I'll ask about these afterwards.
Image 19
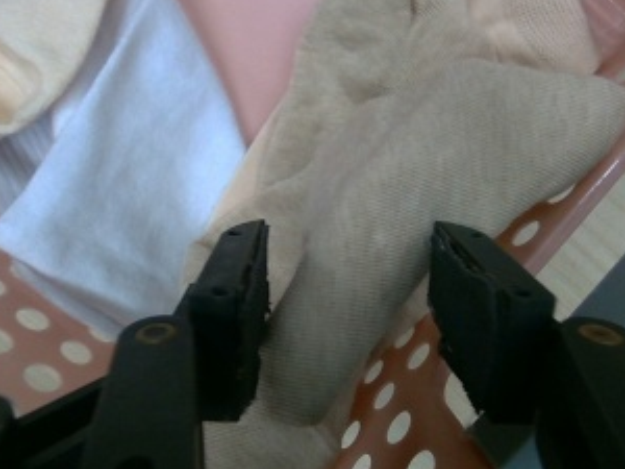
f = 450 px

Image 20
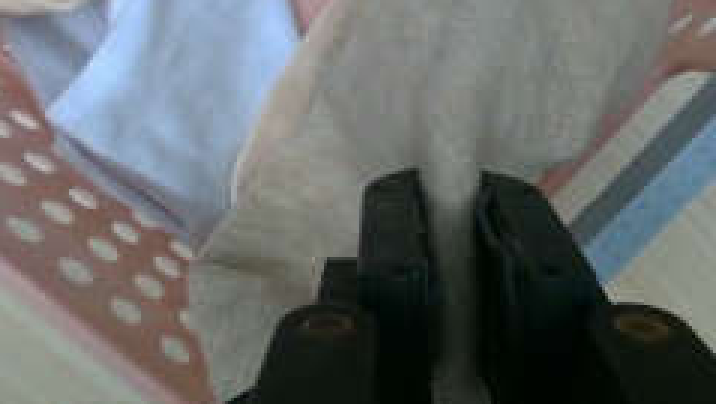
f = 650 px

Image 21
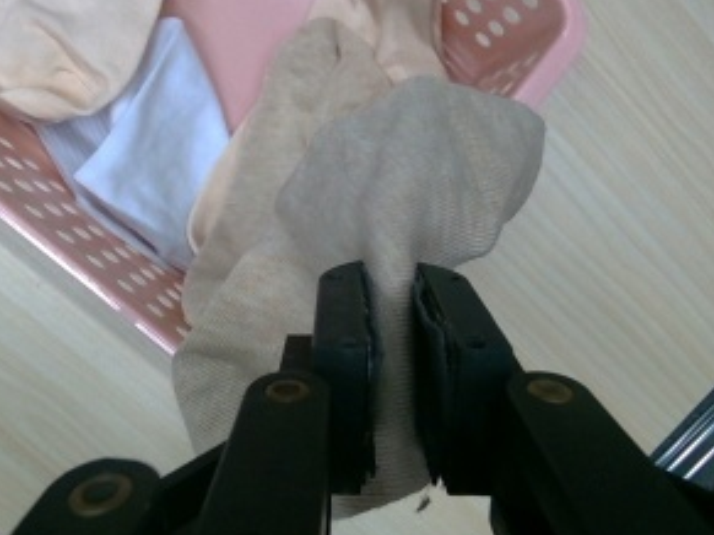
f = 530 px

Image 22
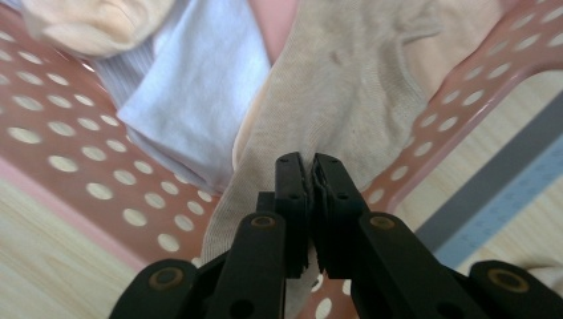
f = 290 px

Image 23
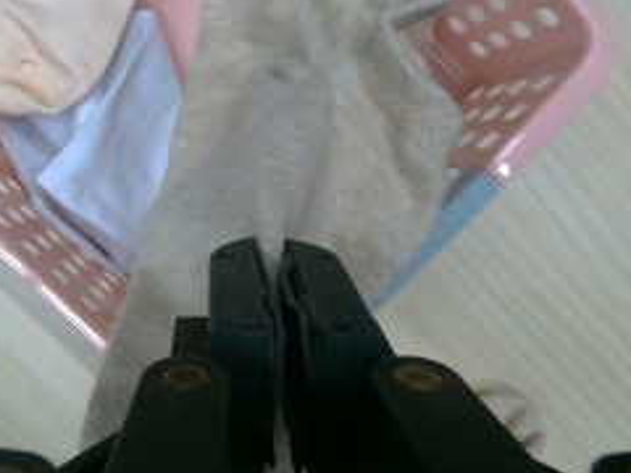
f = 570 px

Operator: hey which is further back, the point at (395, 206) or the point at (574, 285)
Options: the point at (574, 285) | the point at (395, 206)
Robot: the point at (574, 285)
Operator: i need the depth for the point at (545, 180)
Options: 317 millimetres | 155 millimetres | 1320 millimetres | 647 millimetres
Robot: 317 millimetres
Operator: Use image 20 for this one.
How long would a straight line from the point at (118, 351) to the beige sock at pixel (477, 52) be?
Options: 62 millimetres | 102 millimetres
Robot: 102 millimetres
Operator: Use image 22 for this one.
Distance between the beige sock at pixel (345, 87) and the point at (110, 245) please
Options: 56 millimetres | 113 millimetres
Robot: 113 millimetres
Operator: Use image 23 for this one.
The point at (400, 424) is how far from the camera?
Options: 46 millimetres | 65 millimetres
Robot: 65 millimetres
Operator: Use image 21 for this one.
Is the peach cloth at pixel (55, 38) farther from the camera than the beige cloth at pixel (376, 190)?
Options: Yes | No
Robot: Yes
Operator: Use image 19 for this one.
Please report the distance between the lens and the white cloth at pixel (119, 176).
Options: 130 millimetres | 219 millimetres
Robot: 130 millimetres
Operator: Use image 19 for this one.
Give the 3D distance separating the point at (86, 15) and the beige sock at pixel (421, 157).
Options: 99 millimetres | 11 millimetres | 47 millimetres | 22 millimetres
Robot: 99 millimetres
